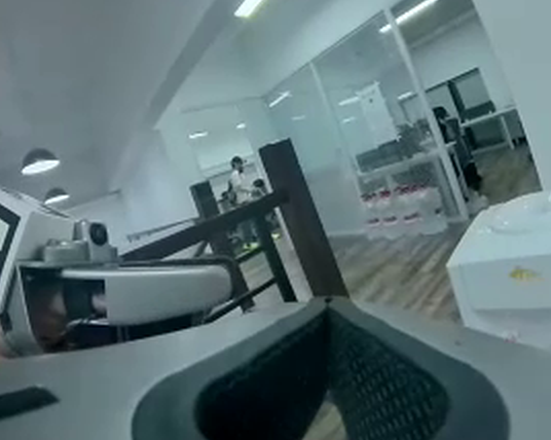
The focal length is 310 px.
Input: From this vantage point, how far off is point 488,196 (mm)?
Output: The depth is 2958 millimeters.
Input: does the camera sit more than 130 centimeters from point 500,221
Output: no
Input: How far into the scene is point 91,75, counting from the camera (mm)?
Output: 3474 millimeters.
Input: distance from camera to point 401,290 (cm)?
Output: 215.5 centimeters, roughly.
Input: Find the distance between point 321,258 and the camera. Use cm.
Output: Roughly 173.8 centimeters from the viewpoint.
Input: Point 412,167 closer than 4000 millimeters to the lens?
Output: yes
